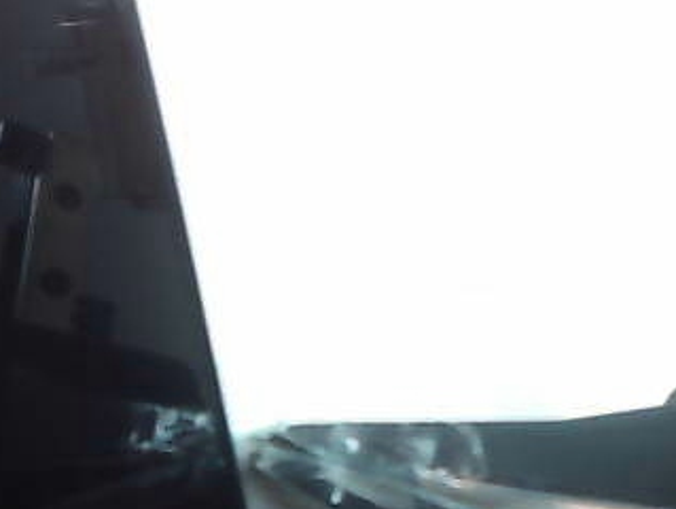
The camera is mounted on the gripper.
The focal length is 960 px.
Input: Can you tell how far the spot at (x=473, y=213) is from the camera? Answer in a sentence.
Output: From where the picture was taken, the spot at (x=473, y=213) is about 6.4 inches away.
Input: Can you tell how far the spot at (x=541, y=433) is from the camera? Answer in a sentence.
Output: From where the picture was taken, the spot at (x=541, y=433) is about 4.8 inches away.
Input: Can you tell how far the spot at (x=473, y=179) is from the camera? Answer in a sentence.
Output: From where the picture was taken, the spot at (x=473, y=179) is about 6.3 inches away.
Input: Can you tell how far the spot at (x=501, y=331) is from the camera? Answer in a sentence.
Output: From where the picture was taken, the spot at (x=501, y=331) is about 6.9 inches away.
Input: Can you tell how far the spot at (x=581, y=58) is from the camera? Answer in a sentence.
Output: From where the picture was taken, the spot at (x=581, y=58) is about 7.2 inches away.
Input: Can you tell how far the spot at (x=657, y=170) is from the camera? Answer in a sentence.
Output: From where the picture was taken, the spot at (x=657, y=170) is about 8.8 inches away.
